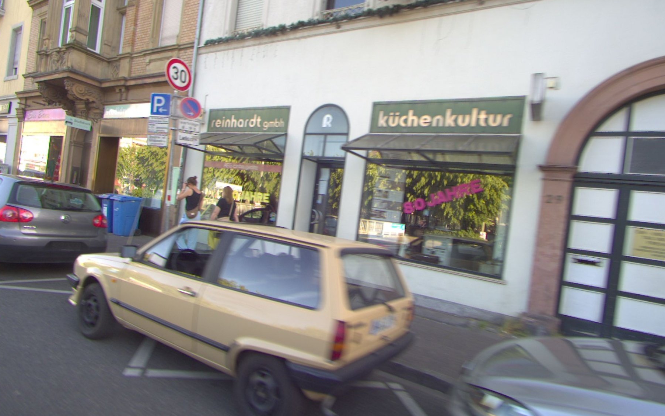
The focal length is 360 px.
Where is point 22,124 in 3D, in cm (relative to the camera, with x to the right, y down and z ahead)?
(-1313, -338, 1571)

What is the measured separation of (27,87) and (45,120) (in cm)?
278

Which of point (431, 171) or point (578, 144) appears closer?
point (578, 144)

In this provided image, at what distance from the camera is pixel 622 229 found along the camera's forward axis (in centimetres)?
511

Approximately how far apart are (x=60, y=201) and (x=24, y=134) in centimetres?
1144

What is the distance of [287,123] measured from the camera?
823 centimetres

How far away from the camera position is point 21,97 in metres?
15.6

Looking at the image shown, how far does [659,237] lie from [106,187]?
14426 millimetres

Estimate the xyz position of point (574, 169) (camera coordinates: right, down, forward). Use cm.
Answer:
(354, -54, 527)

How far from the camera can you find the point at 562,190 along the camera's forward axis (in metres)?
5.36

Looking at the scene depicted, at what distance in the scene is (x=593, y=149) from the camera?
5.44 m

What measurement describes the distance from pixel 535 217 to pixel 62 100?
49.8 ft

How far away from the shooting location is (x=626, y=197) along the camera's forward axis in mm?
5135

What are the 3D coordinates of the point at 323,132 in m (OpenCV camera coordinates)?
(-0.20, -1.65, 8.36)

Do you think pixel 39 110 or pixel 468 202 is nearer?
pixel 468 202

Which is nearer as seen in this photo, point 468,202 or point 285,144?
point 285,144

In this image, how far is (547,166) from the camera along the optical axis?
5429 mm

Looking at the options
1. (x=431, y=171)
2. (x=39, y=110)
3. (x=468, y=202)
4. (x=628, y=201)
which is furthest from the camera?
(x=39, y=110)

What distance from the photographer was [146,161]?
45.4 ft

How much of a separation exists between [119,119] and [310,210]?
750 centimetres

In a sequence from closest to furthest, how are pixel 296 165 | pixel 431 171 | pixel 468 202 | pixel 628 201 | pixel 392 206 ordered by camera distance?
pixel 628 201 → pixel 392 206 → pixel 296 165 → pixel 431 171 → pixel 468 202

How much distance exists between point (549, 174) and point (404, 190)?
260 centimetres

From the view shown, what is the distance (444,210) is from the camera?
11.8 meters
